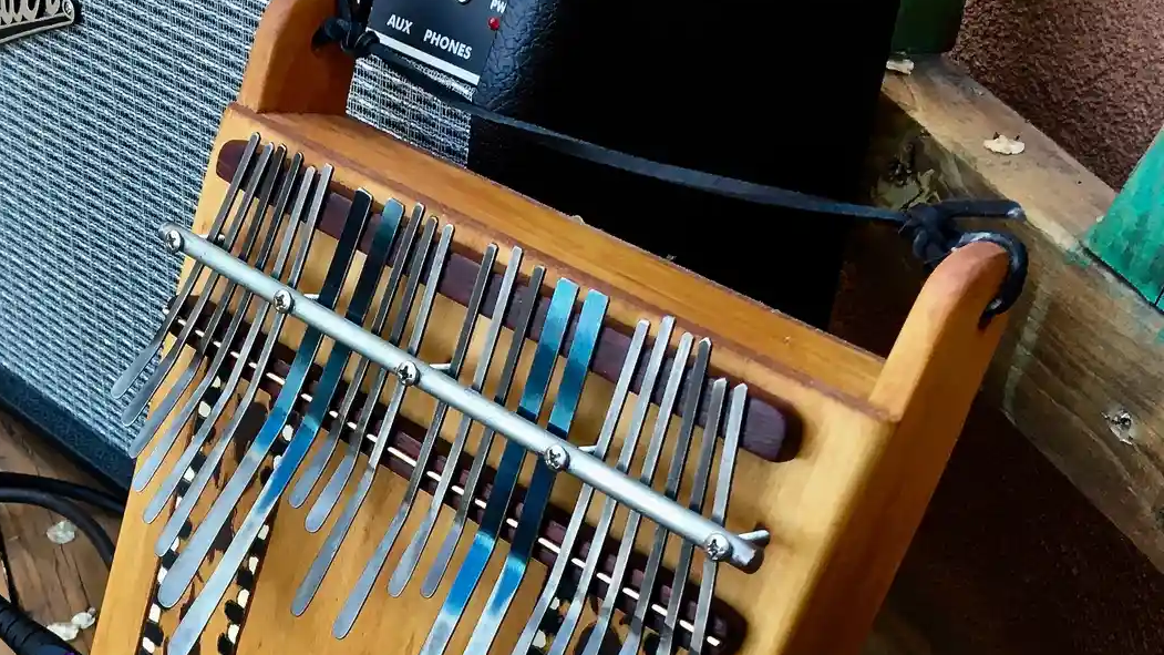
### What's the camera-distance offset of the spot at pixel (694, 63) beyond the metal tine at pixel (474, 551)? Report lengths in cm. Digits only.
11

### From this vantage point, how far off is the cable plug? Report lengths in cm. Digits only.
91

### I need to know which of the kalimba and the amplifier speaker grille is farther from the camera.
amplifier speaker grille

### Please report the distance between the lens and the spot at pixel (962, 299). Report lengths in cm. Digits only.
61

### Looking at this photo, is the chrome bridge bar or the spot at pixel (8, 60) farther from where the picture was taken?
spot at pixel (8, 60)

